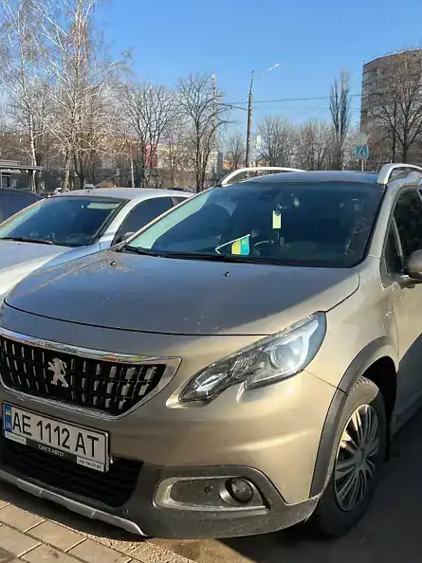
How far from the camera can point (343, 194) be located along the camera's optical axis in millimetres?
3664

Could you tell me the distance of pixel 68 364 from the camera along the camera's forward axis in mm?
2406

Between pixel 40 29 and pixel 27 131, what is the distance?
5.19m

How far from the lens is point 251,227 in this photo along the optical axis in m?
3.63

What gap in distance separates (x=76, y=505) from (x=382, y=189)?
8.32 ft

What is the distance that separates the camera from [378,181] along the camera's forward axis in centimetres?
374

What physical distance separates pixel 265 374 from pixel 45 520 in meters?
1.45

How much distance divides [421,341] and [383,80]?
48.0 m

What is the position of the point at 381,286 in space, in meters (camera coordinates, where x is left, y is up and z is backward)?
(-0.87, -0.03, -2.92)

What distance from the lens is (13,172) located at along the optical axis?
2424cm

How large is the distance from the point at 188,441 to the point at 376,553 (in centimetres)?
116

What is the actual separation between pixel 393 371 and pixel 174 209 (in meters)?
1.95

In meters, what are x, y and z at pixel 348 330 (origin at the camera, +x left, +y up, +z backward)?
(-0.61, -0.22, -2.54)

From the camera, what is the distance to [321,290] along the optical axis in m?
2.60

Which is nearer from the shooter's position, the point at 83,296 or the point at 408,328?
the point at 83,296

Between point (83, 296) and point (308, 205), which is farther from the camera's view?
point (308, 205)

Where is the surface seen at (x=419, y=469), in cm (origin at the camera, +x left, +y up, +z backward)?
(-126, -114, -345)

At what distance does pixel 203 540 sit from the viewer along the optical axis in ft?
9.05

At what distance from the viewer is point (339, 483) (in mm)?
2654

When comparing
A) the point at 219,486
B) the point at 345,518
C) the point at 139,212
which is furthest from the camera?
the point at 139,212

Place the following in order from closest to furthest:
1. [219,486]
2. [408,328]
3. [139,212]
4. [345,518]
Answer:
[219,486] → [345,518] → [408,328] → [139,212]

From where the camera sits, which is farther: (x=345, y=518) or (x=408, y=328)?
(x=408, y=328)

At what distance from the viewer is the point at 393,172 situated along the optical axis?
3927 millimetres
